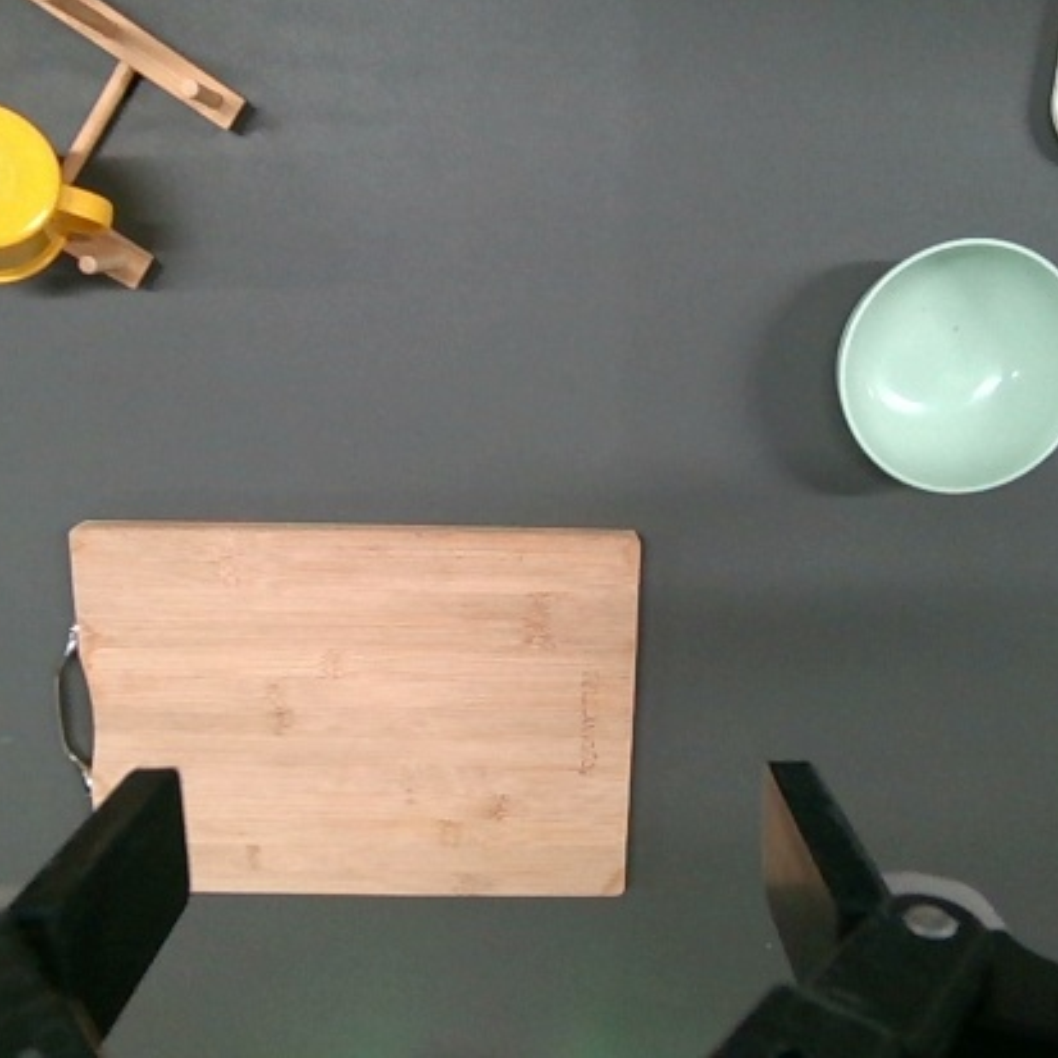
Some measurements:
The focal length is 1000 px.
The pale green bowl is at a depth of 56 cm.
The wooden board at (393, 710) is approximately 32 cm in width.
